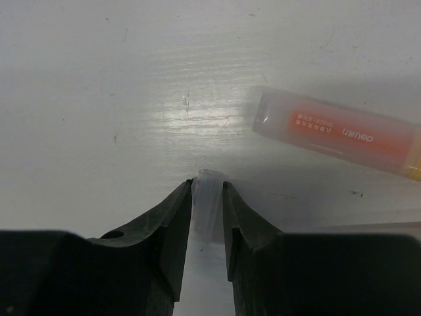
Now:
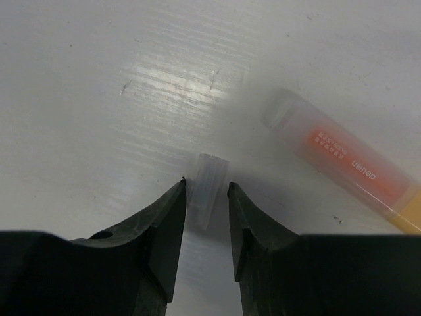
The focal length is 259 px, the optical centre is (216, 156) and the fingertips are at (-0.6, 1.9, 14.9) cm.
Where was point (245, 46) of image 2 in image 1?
[203, 63]
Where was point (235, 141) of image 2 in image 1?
[226, 151]
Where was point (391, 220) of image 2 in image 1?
[411, 176]
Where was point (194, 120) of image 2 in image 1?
[182, 145]
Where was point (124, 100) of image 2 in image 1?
[118, 149]
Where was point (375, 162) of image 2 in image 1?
[368, 123]
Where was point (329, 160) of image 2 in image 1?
[318, 138]
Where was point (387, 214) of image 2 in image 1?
[403, 171]
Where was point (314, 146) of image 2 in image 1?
[298, 129]
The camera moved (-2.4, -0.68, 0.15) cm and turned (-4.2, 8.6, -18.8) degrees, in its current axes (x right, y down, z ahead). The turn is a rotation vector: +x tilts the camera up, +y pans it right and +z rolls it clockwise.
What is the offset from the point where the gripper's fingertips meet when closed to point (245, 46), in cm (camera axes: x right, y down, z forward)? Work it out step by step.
Same point in image 1: (203, 63)
Lens distortion: small
Corrected for the turn = (203, 63) rotated by (4.2, -8.6, 18.8) degrees = (199, 35)
Parallax in x = 199 - 245 = -46 px
Pixels from centre = 199 - 216 = -17 px
Depth = (focal length * move right - pixels from centre * move ahead) / parallax = (259 * (-2.4) - (-17) * 0.15) / (-46) = (-621.6 - (-2.55)) / (-46) = -619.05 / (-46) = 13.5 cm
Right of the camera = (x - centre x) * depth / focal length = (245 - 216) * 13.5 / 259 = 1.5 cm
Down from the camera = (y - centre y) * depth / focal length = (46 - 156) * 13.5 / 259 = -5.7 cm
Offset = (right, down, depth) - fingertips = (1.5, -5.7, 13.5) - (-0.6, 1.9, 14.9) = (2.1, -7.6, -1.4) cm
Is that point where the fingertips would close? no
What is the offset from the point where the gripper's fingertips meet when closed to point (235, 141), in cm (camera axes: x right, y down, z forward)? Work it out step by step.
Same point in image 1: (226, 151)
Lens distortion: small
Corrected for the turn = (226, 151) rotated by (4.2, -8.6, 18.8) degrees = (192, 129)
Parallax in x = 192 - 235 = -43 px
Pixels from centre = 192 - 216 = -24 px
Depth = (focal length * move right - pixels from centre * move ahead) / parallax = (259 * (-2.4) - (-24) * 0.15) / (-43) = (-621.6 - (-3.6)) / (-43) = -618 / (-43) = 14.4 cm
Right of the camera = (x - centre x) * depth / focal length = (235 - 216) * 14.4 / 259 = 1.1 cm
Down from the camera = (y - centre y) * depth / focal length = (141 - 156) * 14.4 / 259 = -0.8 cm
Offset = (right, down, depth) - fingertips = (1.1, -0.8, 14.4) - (-0.6, 1.9, 14.9) = (1.7, -2.7, -0.5) cm
Is that point where the fingertips would close? no
